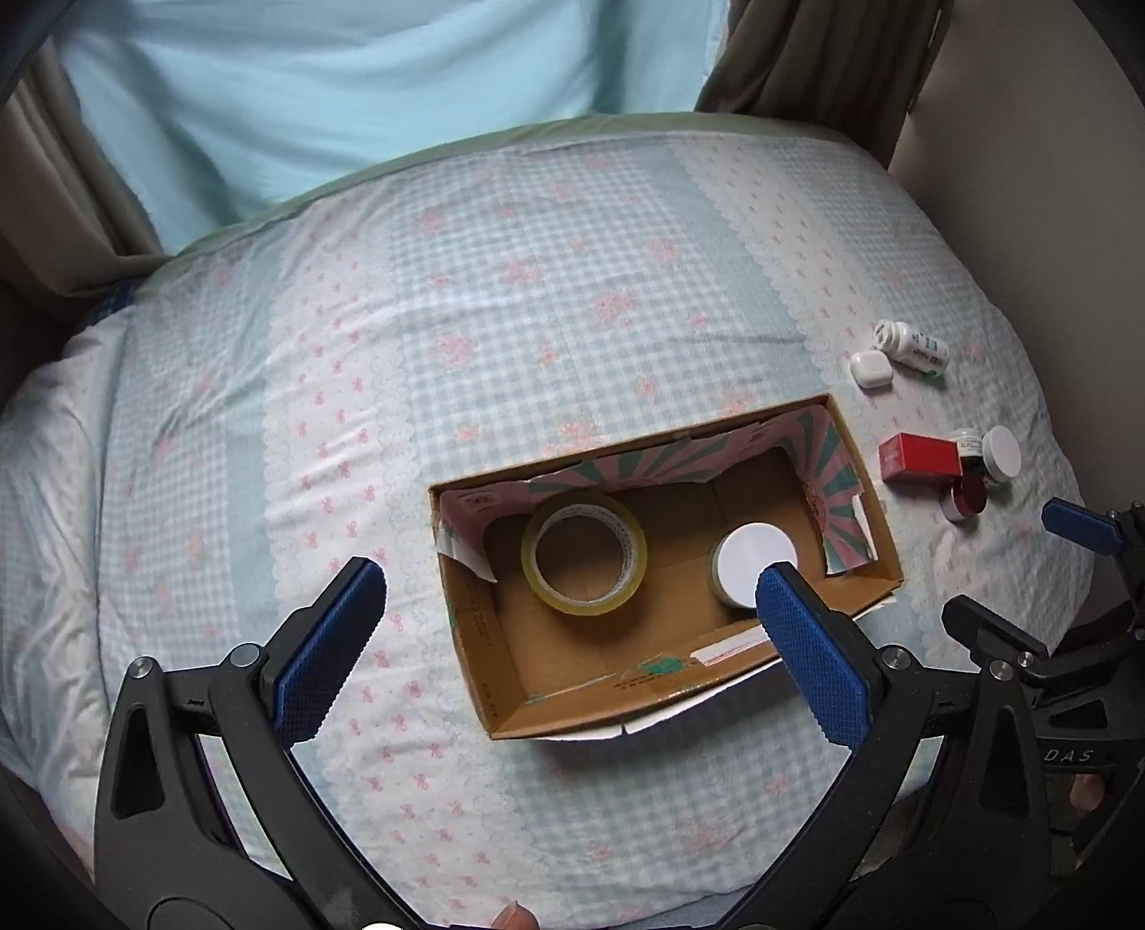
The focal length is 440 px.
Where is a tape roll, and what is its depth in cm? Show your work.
Location: (590, 505)
Endpoints: (521, 553), (646, 553)
Size in pixels = 646 − 521 = 125 px
True size ≈ 9.4 cm
Distance = focal length × true size ÷ size in pixels = 440 × 9.4 ÷ 125 = 33.1 cm
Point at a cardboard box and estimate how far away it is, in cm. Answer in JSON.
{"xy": [542, 669], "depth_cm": 32.0}
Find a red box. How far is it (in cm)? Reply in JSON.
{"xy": [924, 460], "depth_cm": 35.3}
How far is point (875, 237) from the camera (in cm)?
51.1
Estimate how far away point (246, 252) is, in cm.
49.2
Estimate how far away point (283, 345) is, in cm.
43.5
